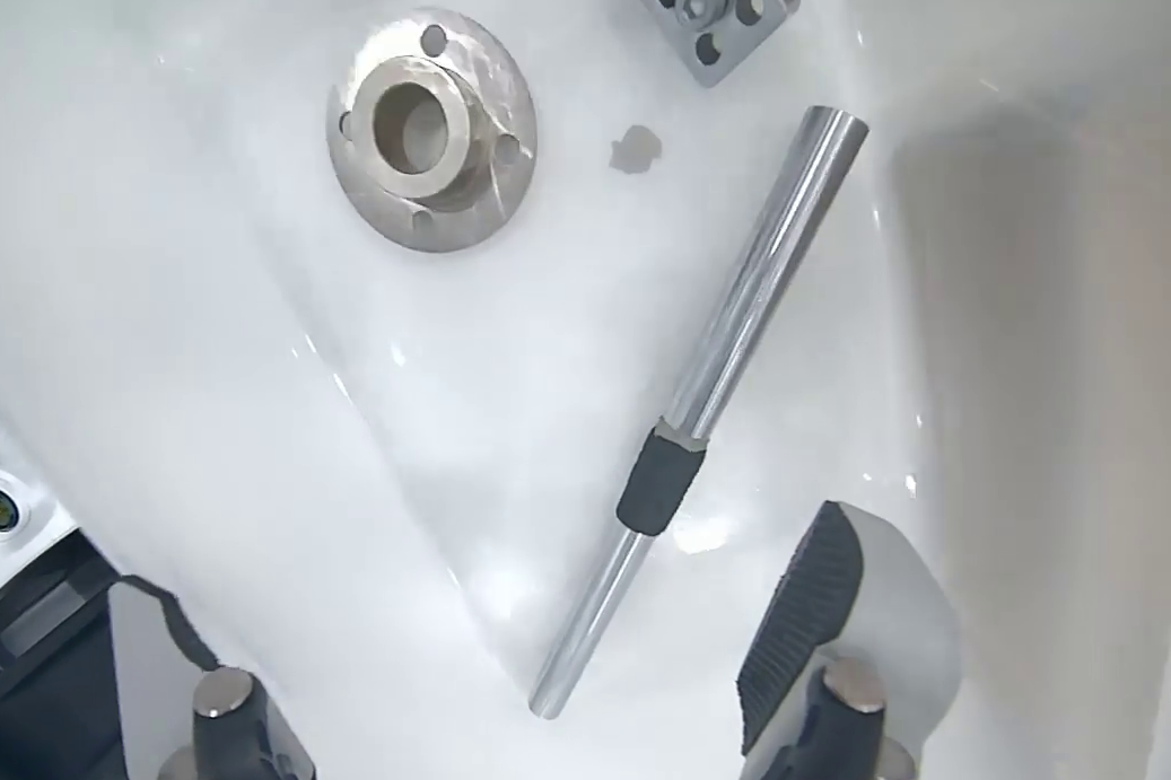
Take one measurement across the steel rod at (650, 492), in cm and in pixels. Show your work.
True span ≈ 23.9 cm
Endpoints: (538, 715), (842, 111)
Span in pixels = √((842 - 538)² + (715 - 111)²) = 676 px
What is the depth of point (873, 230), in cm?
15.1
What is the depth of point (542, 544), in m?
0.207
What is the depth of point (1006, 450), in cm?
17.6
